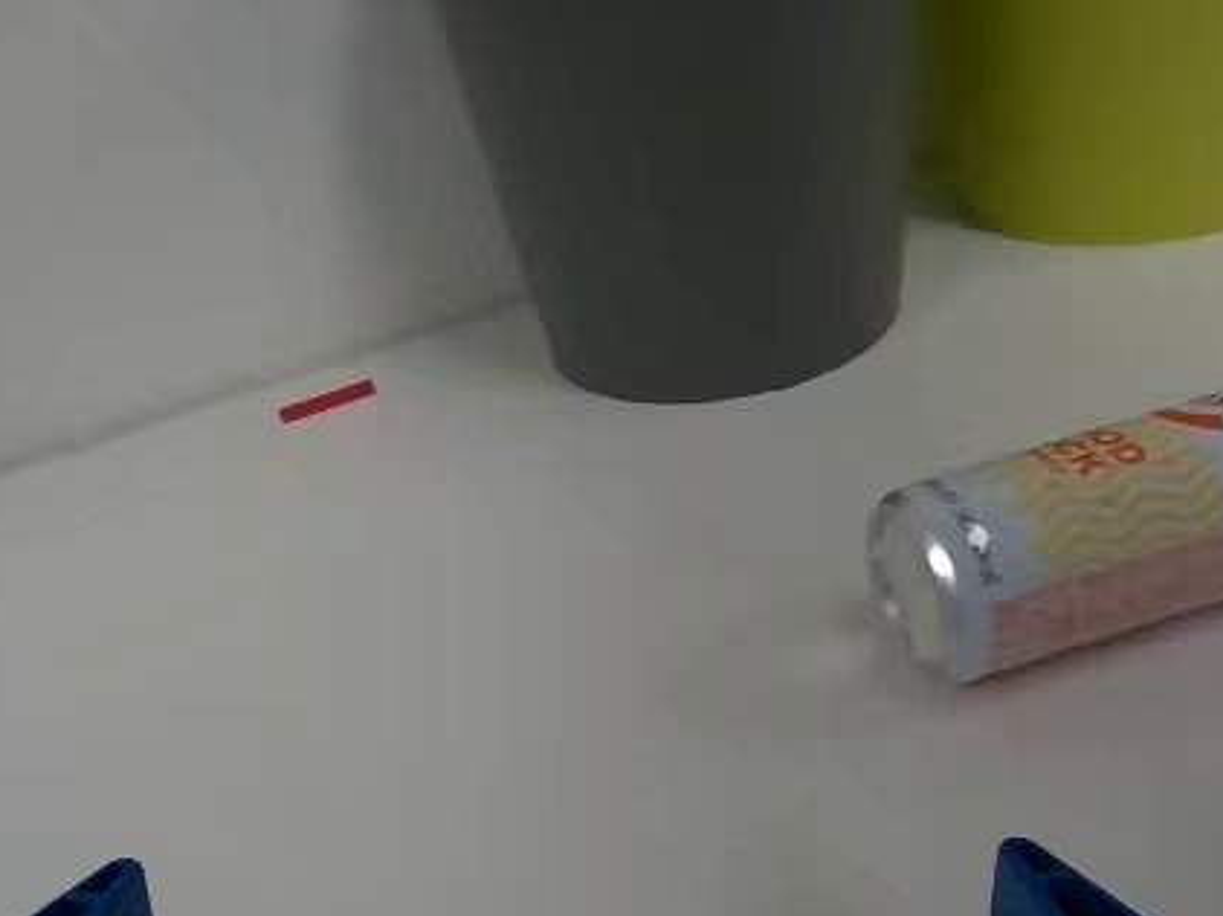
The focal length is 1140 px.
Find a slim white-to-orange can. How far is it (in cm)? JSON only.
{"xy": [1091, 543], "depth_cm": 27.3}
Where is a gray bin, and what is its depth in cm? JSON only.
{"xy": [688, 62], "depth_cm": 37.6}
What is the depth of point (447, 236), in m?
0.559
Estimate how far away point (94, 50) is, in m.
0.472
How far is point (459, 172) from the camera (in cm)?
54.6
